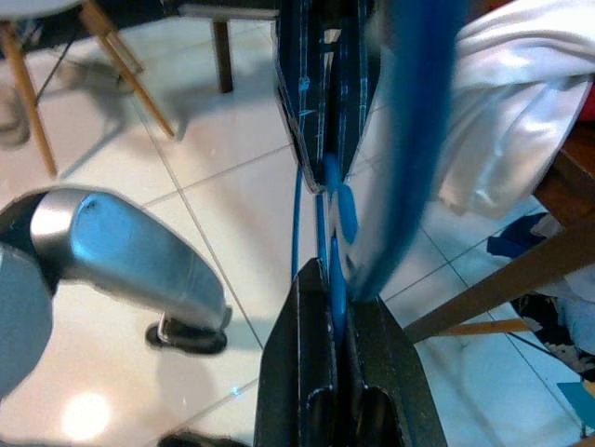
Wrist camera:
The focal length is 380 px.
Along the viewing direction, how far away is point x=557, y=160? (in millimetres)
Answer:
333 mm
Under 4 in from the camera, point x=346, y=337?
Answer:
Yes
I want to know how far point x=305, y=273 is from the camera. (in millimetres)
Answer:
87 mm
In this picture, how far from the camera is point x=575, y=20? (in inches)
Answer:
11.2 in
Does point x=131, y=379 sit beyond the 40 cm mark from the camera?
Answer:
Yes
